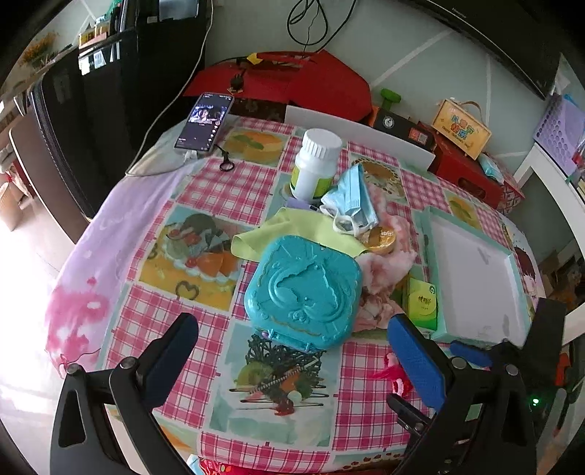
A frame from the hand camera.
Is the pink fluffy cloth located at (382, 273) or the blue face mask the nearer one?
the pink fluffy cloth

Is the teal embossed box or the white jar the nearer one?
the teal embossed box

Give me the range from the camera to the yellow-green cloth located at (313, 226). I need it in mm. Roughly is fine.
about 263mm

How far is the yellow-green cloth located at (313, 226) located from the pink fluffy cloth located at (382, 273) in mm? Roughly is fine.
about 98mm

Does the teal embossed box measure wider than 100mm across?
no

